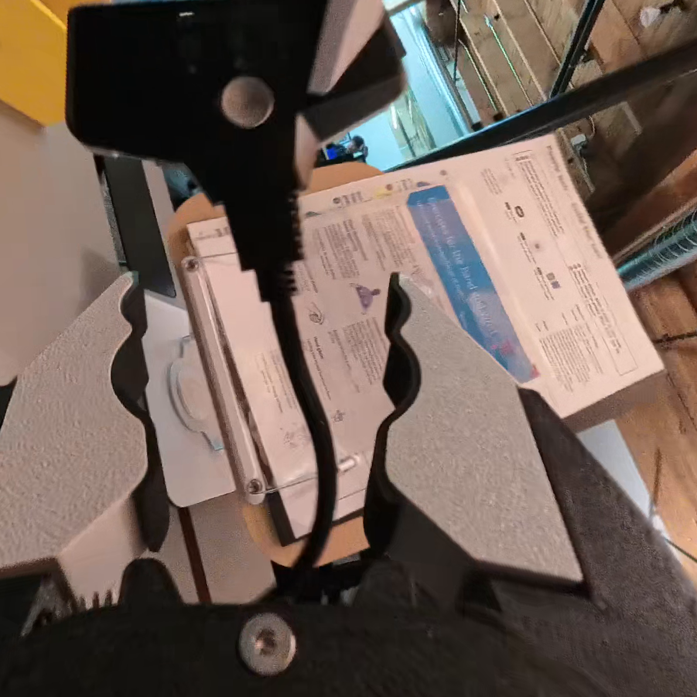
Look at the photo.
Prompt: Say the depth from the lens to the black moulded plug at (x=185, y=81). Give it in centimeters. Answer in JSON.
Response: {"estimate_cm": 11.8}

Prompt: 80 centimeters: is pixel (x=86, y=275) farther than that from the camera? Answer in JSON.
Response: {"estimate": false}

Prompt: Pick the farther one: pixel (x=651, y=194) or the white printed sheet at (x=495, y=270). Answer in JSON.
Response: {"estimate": "pixel (x=651, y=194)"}

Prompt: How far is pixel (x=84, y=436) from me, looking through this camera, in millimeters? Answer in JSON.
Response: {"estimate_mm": 72}

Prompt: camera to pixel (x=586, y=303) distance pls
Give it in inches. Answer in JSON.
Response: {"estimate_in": 21.4}

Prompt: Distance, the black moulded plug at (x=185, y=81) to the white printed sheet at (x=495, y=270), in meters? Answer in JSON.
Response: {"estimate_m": 0.424}

